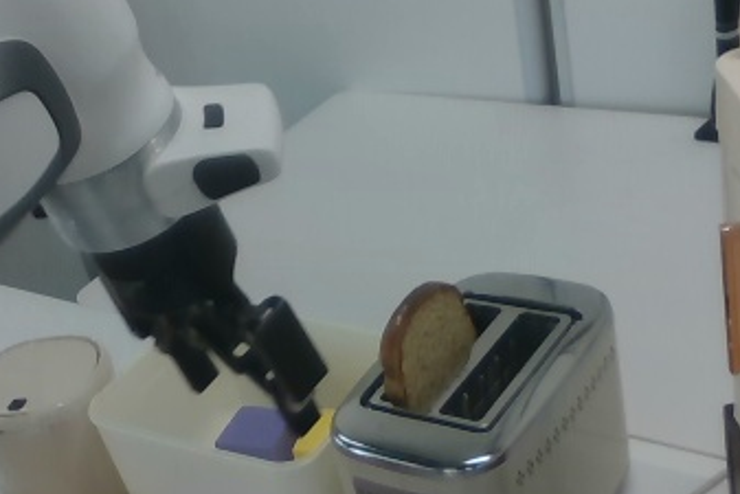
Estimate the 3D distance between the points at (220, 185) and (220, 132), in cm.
2.6
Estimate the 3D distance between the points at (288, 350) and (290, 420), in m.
0.064
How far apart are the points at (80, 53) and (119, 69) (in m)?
0.025
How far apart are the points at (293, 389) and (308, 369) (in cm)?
1.8
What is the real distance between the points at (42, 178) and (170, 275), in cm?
11.5
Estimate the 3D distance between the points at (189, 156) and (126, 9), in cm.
7.6
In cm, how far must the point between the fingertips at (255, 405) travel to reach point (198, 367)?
4.7
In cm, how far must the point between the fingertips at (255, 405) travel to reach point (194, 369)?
4.7
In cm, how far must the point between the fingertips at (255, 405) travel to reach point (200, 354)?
5.0
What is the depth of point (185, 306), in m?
0.713
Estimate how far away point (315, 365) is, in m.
0.735
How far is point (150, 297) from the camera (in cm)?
70.8
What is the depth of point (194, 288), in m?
0.709
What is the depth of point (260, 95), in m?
0.687
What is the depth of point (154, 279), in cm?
69.9
